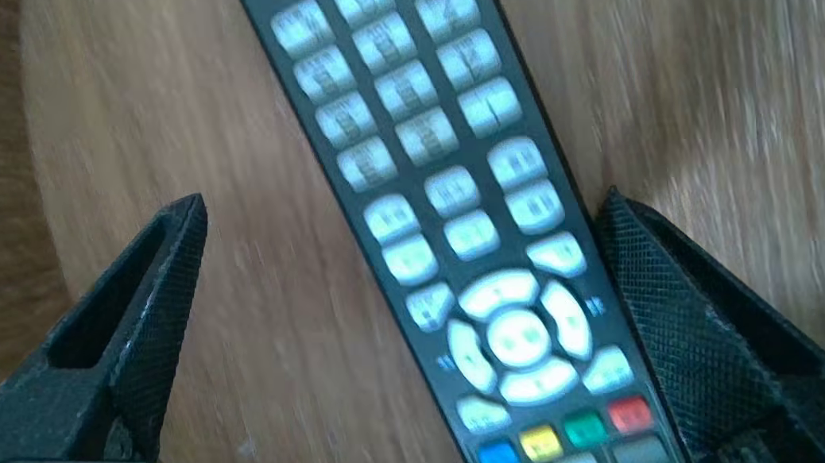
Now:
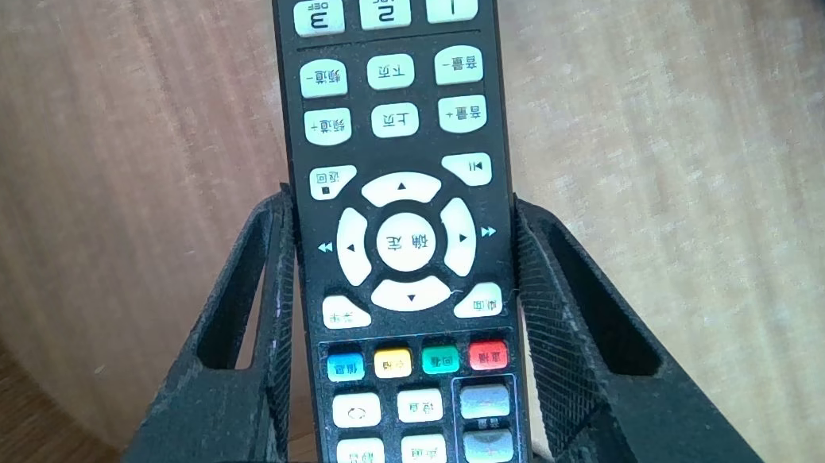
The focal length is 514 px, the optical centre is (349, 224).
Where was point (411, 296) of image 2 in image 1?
moved
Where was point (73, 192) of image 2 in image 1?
[234, 145]
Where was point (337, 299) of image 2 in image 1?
moved
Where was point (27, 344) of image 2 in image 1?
hidden
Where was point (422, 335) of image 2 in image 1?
moved
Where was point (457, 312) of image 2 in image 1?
moved
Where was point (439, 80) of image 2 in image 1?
moved
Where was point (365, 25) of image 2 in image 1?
moved
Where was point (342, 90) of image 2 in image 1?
moved
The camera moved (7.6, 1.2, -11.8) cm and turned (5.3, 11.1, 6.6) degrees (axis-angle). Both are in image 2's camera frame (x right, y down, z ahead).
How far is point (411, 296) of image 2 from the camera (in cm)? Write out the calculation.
In image 1: it moved, so can't triangulate
Depth by eye ≈ 11.7 cm
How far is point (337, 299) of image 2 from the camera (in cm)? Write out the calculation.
In image 1: it moved, so can't triangulate
Depth by eye ≈ 11.8 cm
